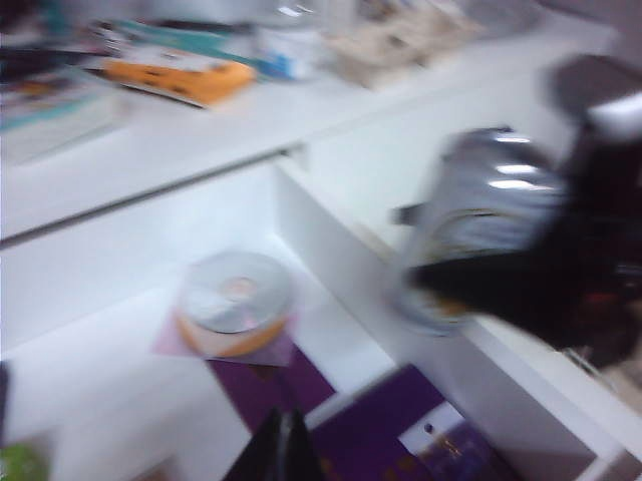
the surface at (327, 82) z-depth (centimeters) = 58
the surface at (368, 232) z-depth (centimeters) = 42
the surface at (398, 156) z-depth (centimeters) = 61
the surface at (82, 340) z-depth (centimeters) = 47
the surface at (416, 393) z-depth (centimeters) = 39
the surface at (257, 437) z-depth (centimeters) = 9
